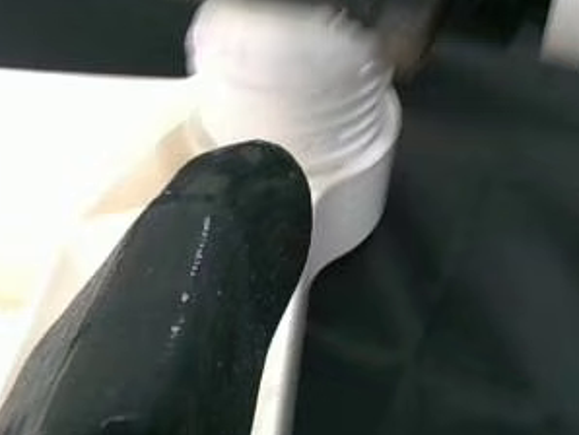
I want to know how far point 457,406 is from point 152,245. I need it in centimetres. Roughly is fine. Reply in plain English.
Roughly 14cm in a straight line.

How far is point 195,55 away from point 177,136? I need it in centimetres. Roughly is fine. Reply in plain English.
They're about 3cm apart.

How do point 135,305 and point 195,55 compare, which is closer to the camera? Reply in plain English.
Going with point 135,305.

